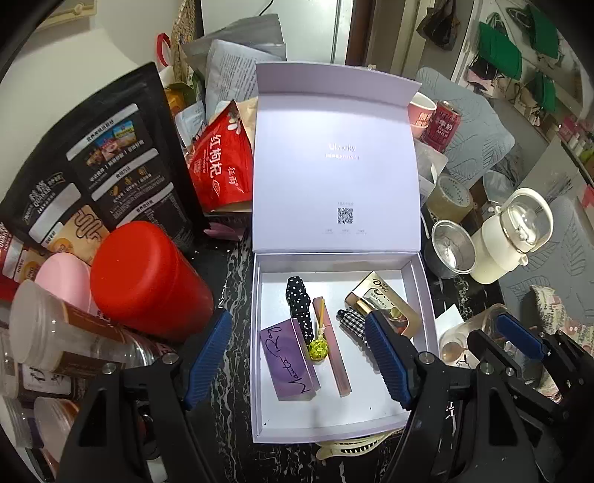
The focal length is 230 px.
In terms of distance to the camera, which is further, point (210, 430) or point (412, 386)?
point (210, 430)

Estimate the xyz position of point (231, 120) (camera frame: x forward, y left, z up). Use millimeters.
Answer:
(266, 89, 179)

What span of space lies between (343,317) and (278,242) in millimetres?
126

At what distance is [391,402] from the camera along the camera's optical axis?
0.234 metres

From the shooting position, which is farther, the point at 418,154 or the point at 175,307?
the point at 418,154

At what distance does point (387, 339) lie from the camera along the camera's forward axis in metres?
0.086

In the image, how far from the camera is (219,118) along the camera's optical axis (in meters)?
0.278

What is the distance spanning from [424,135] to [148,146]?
1.620 feet

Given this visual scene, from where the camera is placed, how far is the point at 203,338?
0.085 meters

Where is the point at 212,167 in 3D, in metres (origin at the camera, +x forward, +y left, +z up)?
(0.274, 0.111, 0.112)

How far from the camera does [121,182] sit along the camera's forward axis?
0.176 m

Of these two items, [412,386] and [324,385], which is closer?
[412,386]

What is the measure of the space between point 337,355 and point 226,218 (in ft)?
0.757

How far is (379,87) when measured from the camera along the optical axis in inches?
9.38

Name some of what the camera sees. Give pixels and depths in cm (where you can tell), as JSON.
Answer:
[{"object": "checked hair tie", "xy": [351, 324]}, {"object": "cream hair clip", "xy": [353, 448]}, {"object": "purple box", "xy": [287, 362], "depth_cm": 23.5}, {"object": "open lavender gift box", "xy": [423, 293], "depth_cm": 26.4}, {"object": "pink stick", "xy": [336, 367], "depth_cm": 25.0}, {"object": "polka-dot hair tie", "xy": [298, 306]}]

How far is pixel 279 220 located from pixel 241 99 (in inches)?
9.15

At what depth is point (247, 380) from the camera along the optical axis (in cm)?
25.0

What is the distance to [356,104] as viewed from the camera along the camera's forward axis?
26.3 cm
